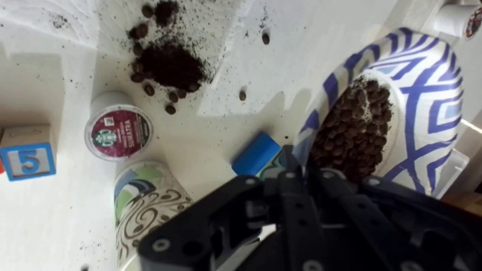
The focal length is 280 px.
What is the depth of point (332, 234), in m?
0.092
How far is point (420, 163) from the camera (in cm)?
19.4
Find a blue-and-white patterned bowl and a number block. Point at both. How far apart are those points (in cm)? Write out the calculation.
Blue-and-white patterned bowl: pixel (409, 59), depth ≈ 15.9 cm
Number block: pixel (27, 153), depth ≈ 19.7 cm
Difference across the image ≈ 25.5 cm
Depth difference = 19.7 - 15.9 = 3.8 cm
Straight-line distance = √(difference across the image² + depth difference²) = √(25.5² + 3.8²) = 25.8 cm
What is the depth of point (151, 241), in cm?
8.6
